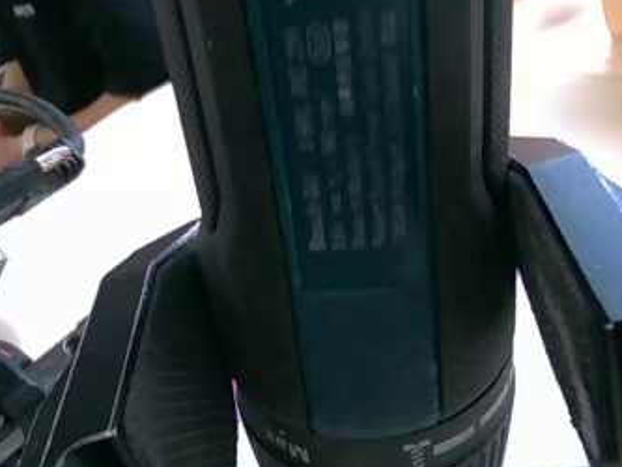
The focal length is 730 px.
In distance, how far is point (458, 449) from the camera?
0.088 metres

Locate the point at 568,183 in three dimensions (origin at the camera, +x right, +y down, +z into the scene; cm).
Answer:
(2.5, -0.5, 7.1)

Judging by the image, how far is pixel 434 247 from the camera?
7.2 centimetres

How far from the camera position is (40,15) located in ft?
2.881

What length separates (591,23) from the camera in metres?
0.485

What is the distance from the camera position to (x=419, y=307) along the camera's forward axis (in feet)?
0.248

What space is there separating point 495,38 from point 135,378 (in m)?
0.045

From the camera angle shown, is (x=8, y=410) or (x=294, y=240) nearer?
(x=294, y=240)

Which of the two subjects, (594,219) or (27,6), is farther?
(27,6)

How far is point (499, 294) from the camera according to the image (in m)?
0.081

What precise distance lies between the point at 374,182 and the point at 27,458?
3.9cm

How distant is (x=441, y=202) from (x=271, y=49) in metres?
0.022

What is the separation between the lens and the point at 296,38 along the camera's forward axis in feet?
0.199

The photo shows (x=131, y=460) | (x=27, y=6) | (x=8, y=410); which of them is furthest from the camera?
(x=27, y=6)

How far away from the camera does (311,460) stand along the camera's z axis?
0.290 feet

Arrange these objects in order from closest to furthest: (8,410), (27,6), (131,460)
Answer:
(131,460), (8,410), (27,6)

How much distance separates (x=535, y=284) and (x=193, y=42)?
4.2cm

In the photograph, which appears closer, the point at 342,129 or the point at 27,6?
the point at 342,129

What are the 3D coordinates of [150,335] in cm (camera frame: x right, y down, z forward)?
(-1.6, 1.0, 7.2)

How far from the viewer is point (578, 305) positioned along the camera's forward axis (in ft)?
0.202

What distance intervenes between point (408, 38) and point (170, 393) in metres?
0.040

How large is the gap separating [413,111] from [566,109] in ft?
1.242

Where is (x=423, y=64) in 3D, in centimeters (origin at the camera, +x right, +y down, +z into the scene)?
(1.0, -1.5, 6.3)
